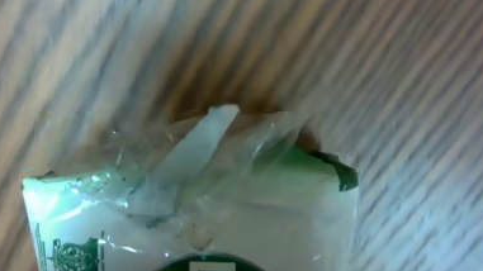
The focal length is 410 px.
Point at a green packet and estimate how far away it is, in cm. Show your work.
Pixel: (192, 238)
Endpoints: (37, 255), (347, 255)
Apparent span = 347 − 37 = 310 px
True span ≈ 5.1 cm
Depth = focal length × true span / apparent span = 410 × 5.1 / 310 = 6.7 cm
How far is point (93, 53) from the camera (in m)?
0.086
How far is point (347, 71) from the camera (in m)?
0.082
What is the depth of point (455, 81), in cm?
8.1
